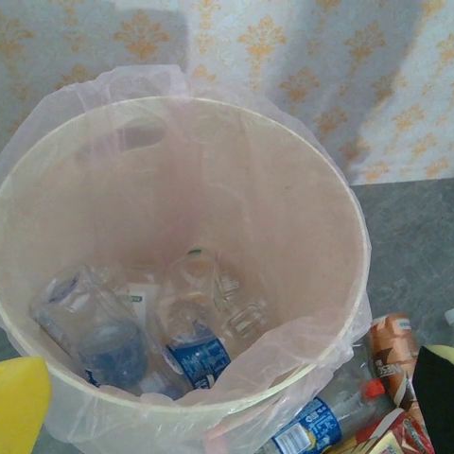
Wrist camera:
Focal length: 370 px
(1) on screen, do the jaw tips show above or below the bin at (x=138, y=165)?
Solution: below
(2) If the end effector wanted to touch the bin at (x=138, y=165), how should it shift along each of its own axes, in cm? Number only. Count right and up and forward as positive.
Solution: (-9.3, -3.4, 29.2)
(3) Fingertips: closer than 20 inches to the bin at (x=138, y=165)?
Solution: yes
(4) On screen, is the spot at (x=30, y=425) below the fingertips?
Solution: yes
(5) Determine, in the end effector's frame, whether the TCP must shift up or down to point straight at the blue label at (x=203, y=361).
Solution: down
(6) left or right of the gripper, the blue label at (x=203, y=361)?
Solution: left
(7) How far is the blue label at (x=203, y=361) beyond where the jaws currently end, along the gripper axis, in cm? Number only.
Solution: 20.7
